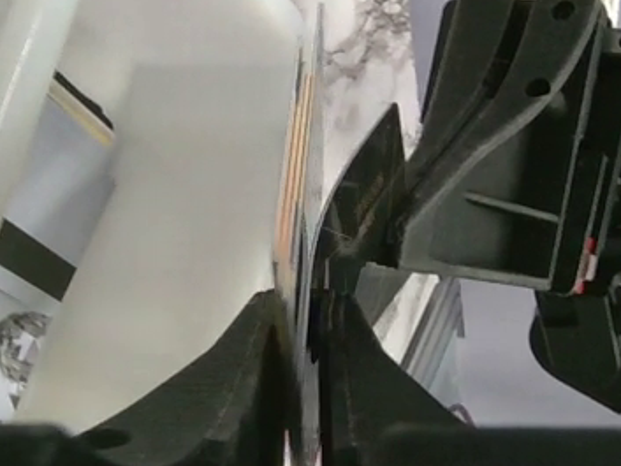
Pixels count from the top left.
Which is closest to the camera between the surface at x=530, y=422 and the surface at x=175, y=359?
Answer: the surface at x=175, y=359
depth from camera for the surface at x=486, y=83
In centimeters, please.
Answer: 22.5 centimetres
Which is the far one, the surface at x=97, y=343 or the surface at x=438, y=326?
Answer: the surface at x=438, y=326
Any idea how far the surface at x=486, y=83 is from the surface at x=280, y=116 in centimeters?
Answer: 7.0 centimetres
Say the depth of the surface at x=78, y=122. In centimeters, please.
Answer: 23.5 centimetres
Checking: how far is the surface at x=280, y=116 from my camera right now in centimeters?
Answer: 23.4 centimetres
